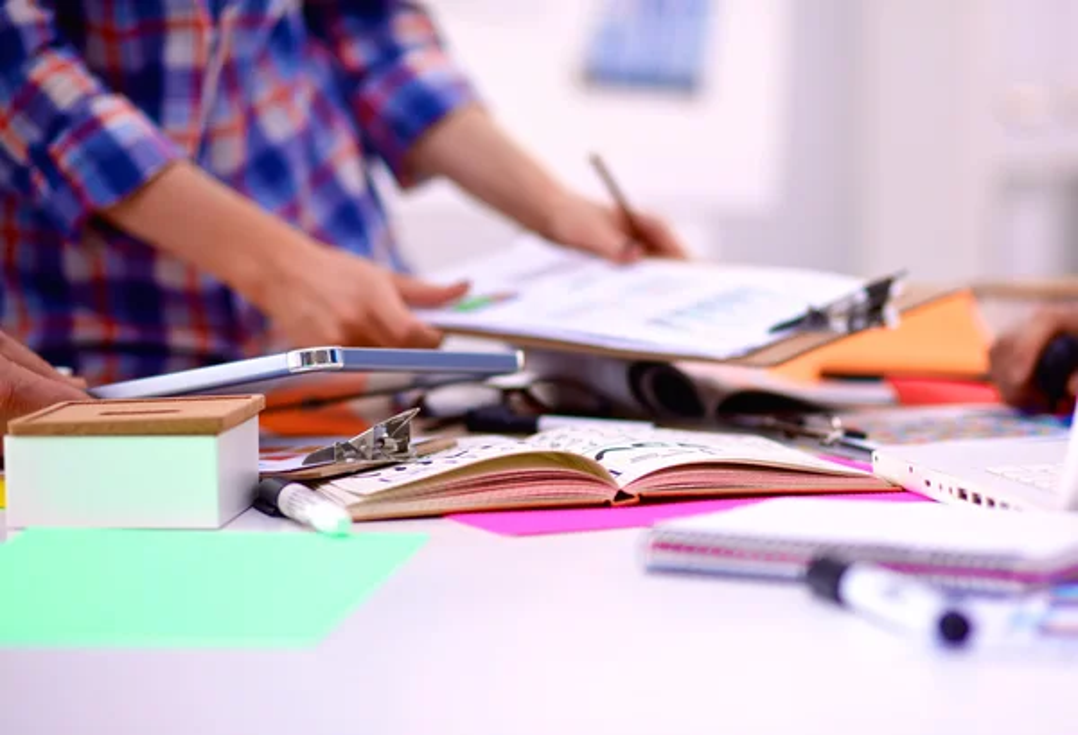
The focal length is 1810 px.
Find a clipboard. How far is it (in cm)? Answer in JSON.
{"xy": [784, 340], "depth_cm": 105.4}
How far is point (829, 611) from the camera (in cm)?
71.0
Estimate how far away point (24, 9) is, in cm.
112.7
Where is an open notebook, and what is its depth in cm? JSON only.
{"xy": [590, 471], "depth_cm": 87.6}
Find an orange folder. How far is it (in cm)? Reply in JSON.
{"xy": [908, 345], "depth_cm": 139.8}
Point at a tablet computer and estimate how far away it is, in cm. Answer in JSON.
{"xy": [309, 369], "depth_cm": 88.6}
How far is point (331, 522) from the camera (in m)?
0.81
